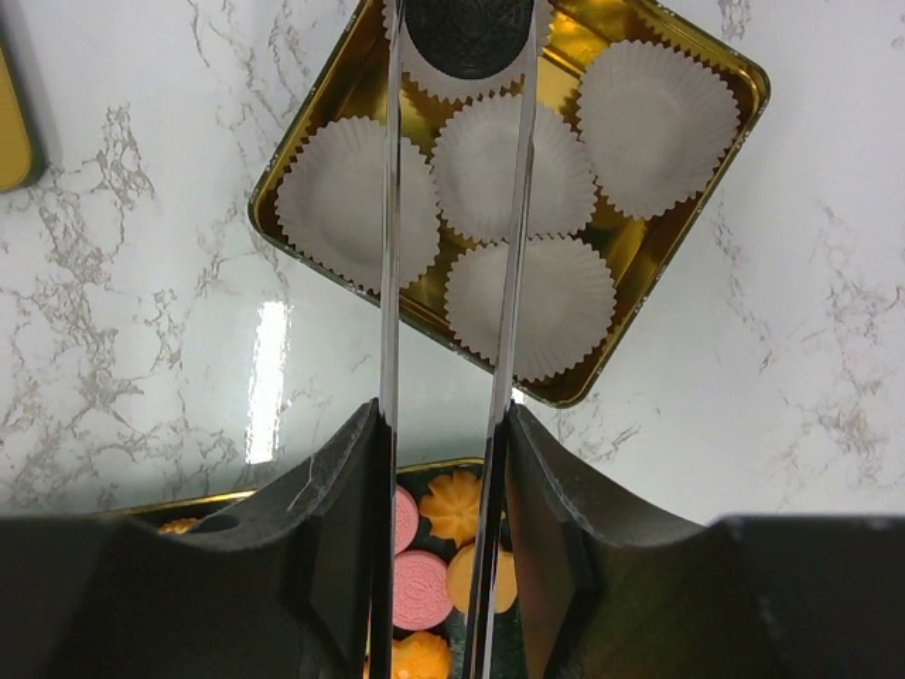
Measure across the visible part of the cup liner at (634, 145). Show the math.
Real size ≈ 7.3 cm
Edges: (606, 195), (688, 56)
Size in pixels = sqrt((688 - 606)^2 + (195 - 56)^2) = 161 px
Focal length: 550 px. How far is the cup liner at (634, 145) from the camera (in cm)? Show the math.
Depth = focal length * real size / size in pixels = 550 * 7.3 / 161 = 24.9 cm
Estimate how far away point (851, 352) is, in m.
0.299
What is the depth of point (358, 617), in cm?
10.0
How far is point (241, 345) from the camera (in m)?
0.293
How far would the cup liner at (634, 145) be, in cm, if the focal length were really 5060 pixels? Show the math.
Depth = focal length * real size / size in pixels = 5060 * 7.3 / 161 = 229.4 cm
